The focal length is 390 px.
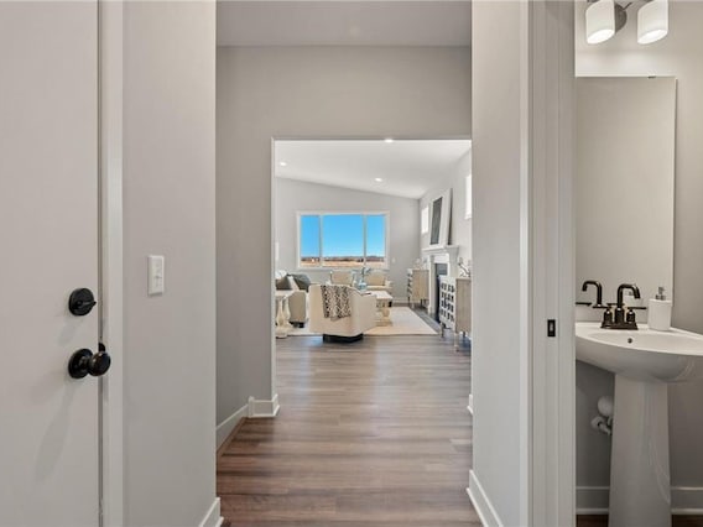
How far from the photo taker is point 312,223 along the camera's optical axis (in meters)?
10.7

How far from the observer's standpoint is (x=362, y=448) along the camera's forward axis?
2411 mm

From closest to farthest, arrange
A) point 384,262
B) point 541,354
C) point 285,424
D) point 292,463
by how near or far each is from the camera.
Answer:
point 541,354 < point 292,463 < point 285,424 < point 384,262

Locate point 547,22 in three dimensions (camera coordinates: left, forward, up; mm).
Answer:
(-642, 1268, 786)

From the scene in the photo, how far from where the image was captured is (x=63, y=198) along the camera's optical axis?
2.90 feet

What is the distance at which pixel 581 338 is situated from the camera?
1.54 metres

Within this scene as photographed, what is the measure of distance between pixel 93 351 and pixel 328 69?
2.56 metres

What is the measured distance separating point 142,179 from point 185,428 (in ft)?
2.93

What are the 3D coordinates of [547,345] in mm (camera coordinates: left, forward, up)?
(-647, 1280, -271)

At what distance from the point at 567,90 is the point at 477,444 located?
1.56m

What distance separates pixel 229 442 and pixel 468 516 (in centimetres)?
152

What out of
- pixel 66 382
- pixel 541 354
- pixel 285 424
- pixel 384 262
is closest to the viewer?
pixel 66 382

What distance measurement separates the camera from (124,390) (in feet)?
3.64

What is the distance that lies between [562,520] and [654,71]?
6.54ft

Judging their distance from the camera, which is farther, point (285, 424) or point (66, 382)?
point (285, 424)

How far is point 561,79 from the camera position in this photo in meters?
1.27

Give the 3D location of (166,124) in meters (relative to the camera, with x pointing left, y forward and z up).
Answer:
(0.61, 1.31, 0.46)

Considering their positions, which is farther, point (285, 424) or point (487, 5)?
point (285, 424)

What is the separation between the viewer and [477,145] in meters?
1.90

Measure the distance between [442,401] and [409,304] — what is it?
6711mm

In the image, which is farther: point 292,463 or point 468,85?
point 468,85

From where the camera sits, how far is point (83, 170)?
0.95m

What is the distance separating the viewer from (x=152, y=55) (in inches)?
48.4
